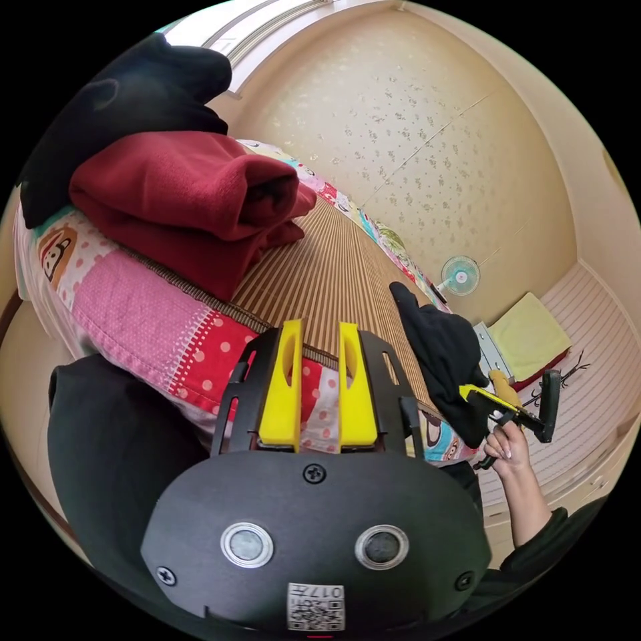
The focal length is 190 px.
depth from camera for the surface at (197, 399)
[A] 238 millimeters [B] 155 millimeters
B
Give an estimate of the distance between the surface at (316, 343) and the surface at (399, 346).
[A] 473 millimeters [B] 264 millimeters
B
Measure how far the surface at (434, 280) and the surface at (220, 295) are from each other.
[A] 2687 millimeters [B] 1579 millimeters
A
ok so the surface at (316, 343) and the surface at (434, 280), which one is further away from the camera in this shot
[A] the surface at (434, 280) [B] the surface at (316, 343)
A
